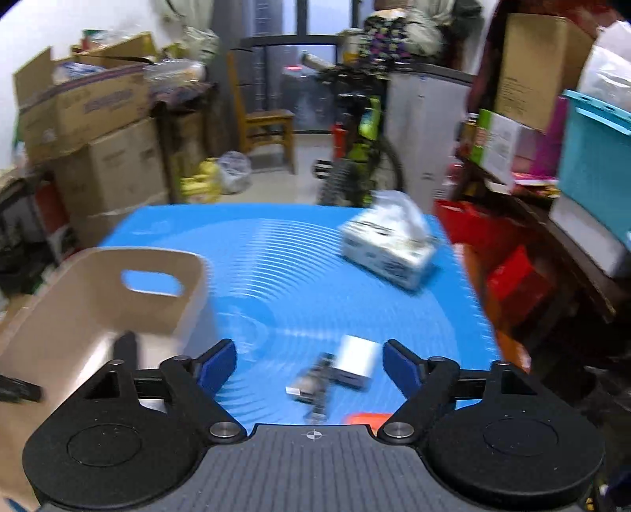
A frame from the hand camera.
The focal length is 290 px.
deeper of the spot at pixel (84, 172) and the spot at pixel (151, 219): spot at pixel (84, 172)
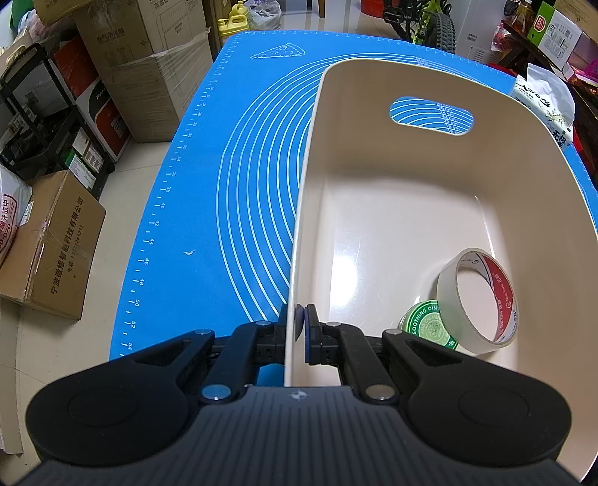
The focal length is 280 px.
deeper of the spot at pixel (80, 205) and the spot at pixel (204, 292): spot at pixel (80, 205)
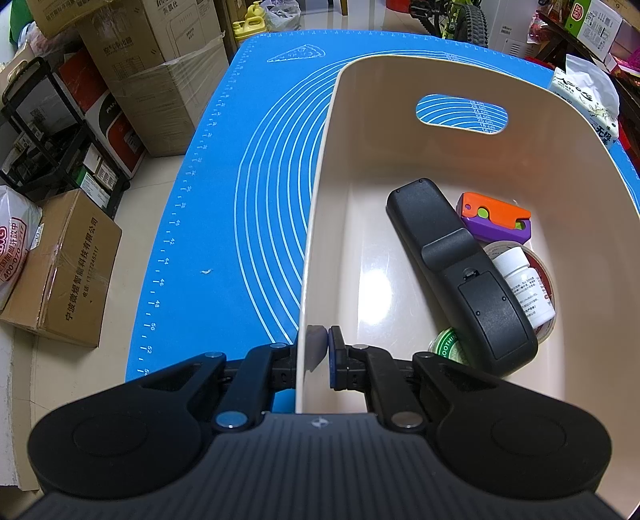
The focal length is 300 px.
deeper of the spot at pixel (205, 179) and the spot at pixel (222, 14): spot at pixel (222, 14)
